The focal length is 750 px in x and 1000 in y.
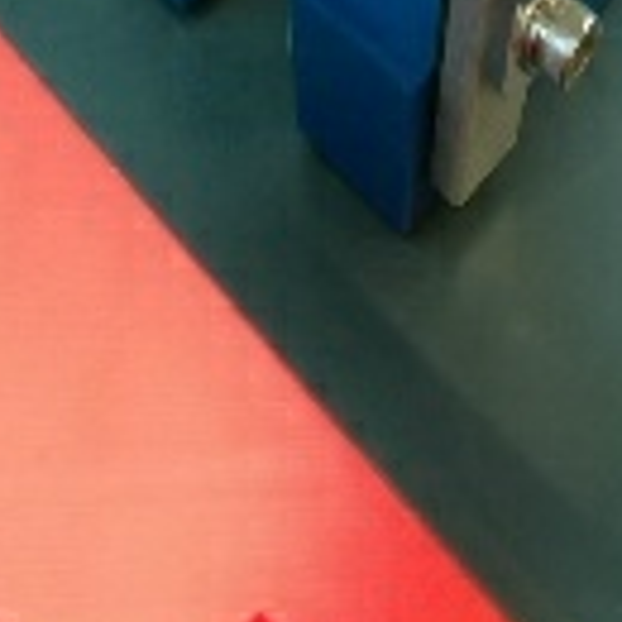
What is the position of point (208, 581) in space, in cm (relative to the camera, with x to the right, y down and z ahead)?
(-0.8, 1.7, 6.5)

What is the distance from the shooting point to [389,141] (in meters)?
0.141

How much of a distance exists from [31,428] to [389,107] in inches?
3.37

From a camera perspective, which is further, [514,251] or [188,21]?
[188,21]

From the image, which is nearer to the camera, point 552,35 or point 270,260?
point 552,35

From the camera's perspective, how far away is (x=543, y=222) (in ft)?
0.472

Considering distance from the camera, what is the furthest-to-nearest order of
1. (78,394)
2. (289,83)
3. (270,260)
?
(289,83), (270,260), (78,394)

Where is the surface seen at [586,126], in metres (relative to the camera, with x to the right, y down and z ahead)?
(0.058, -0.029, 0.153)

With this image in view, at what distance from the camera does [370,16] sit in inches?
5.57

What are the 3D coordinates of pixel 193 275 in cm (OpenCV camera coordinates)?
(-1.2, -0.3, 7.8)

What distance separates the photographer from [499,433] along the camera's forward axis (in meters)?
0.126

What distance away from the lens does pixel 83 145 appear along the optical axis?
8.8 centimetres

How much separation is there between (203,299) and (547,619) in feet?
0.225

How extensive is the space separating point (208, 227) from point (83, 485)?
0.085 meters

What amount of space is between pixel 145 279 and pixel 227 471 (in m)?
0.019

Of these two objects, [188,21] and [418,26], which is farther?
[188,21]

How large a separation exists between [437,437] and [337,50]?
2.38 inches

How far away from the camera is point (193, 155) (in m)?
0.160

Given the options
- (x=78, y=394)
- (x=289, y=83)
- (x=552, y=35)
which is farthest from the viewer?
(x=289, y=83)

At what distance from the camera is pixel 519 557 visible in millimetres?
117

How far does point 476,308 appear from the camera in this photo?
137 mm

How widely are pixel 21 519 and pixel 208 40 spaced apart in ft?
0.403

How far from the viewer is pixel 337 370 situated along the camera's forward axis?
0.440 ft
